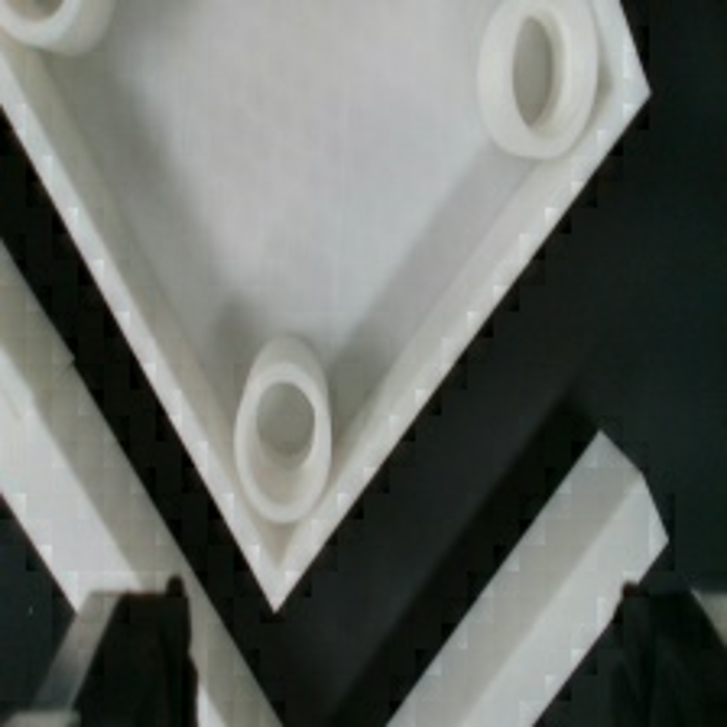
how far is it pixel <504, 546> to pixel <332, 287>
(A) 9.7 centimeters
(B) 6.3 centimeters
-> A
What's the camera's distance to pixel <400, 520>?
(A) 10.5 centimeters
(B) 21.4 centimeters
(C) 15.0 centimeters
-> B
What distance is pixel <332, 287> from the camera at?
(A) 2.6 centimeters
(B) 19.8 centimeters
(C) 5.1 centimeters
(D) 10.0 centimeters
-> B
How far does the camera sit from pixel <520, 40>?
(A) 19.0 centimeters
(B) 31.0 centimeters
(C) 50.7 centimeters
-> A
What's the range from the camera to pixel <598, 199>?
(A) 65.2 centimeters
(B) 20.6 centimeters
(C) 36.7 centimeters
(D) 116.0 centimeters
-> B
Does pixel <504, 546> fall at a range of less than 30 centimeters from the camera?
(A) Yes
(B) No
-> A
